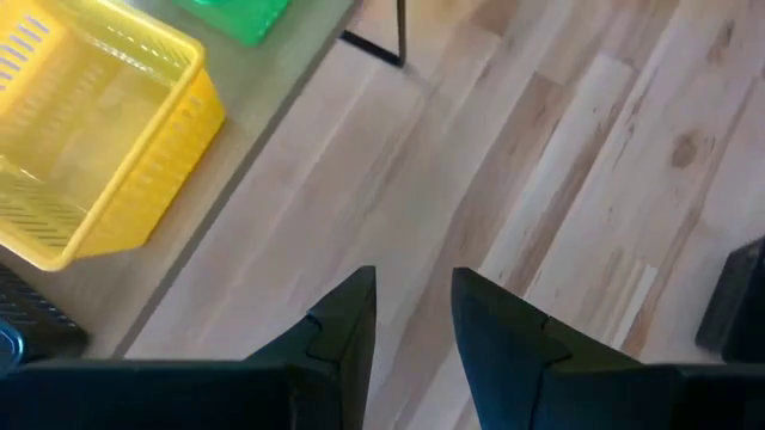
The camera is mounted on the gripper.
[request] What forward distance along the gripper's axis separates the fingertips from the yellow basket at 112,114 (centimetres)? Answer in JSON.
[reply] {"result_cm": 14}
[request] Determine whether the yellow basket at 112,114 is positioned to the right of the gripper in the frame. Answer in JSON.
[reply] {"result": false}
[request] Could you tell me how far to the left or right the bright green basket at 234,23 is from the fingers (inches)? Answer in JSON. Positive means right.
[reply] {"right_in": -4}
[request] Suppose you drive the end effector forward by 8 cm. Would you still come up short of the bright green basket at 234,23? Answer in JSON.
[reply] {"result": true}
